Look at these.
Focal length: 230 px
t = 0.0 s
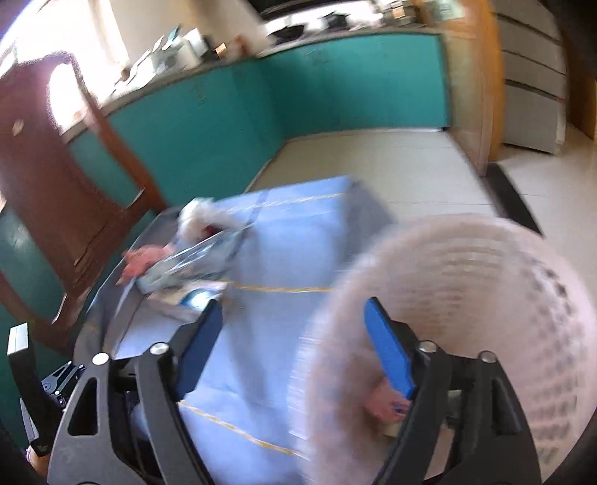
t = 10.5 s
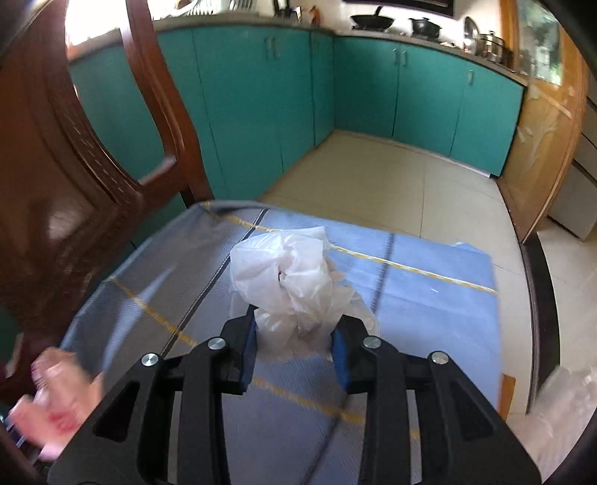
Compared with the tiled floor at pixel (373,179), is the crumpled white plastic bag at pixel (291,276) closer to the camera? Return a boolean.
True
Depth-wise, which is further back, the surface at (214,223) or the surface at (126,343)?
The surface at (214,223) is farther.
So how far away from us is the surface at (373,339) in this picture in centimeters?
Roughly 7.9 centimeters from the viewpoint.
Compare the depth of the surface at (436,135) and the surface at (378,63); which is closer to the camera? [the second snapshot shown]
The surface at (378,63) is the nearer one.
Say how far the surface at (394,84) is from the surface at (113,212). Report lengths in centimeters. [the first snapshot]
Around 165.9 centimeters, point to point.
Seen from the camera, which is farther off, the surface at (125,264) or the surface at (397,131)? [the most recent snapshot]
The surface at (397,131) sits farther back.
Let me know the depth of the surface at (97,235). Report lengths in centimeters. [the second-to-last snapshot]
The camera is 30.6 centimeters from the surface at (97,235).
